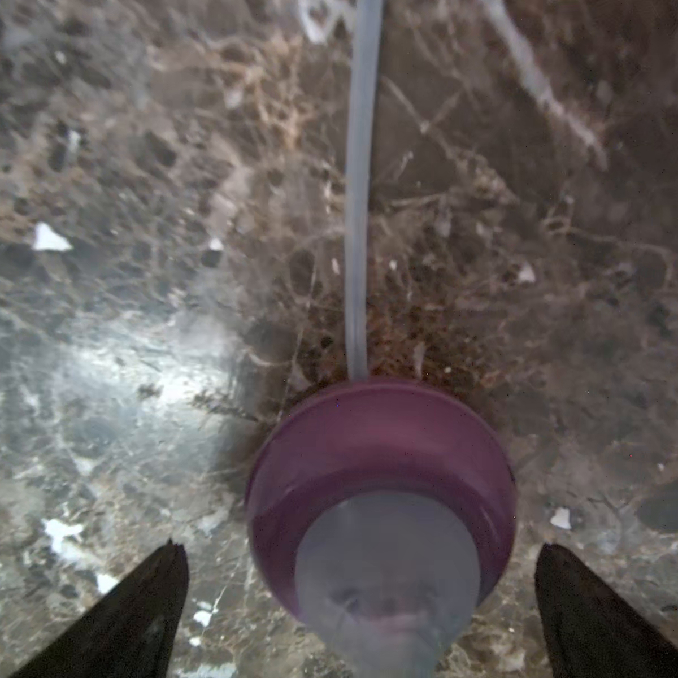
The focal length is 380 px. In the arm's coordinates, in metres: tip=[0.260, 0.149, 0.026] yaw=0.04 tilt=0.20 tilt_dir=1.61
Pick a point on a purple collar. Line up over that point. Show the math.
Purple collar: pixel (378, 447)
Spot straight below the gripper: (359, 565)
Error right in the image ≈ 0.003 m
Error up in the image ≈ 0.035 m
Image right, in the arm's axes = (cos(yaw), sin(yaw)) = (cos(0.04), sin(0.04)) = (0.999, 0.040)
Image up, in the arm's axes = (-sin(yaw), cos(yaw)) = (-0.040, 0.999)
Move = error right · image right + error up · image up = 0.003 · (0.999, 0.040) + 0.035 · (-0.040, 0.999) = (0.002, 0.035) m
Goal = tip + move = (0.260, 0.149) + (0.002, 0.035) = (0.262, 0.184) m
Distance to move = √(0.002² + 0.035²) = 0.035 m
Lined up before the move (within 0.02 m)? 0.035 ≥ 0.02, so no
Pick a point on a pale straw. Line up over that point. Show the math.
Pale straw: pixel (357, 175)
Spot straight below the gripper: (359, 565)
Error right in the image ≈ -0.002 m
Error up in the image ≈ 0.086 m
Image right, in the arm's axes = (cos(yaw), sin(yaw)) = (cos(0.04), sin(0.04)) = (0.999, 0.040)
Image up, in the arm's axes = (-sin(yaw), cos(yaw)) = (-0.040, 0.999)
Move = error right · image right + error up · image up = -0.002 · (0.999, 0.040) + 0.086 · (-0.040, 0.999) = (-0.005, 0.086) m
Goal = tip + move = (0.260, 0.149) + (-0.005, 0.086) = (0.255, 0.235) m
Distance to move = √((-0.005)² + 0.086²) = 0.086 m
Lined up before the move (within 0.02 m)? 0.086 ≥ 0.02, so no
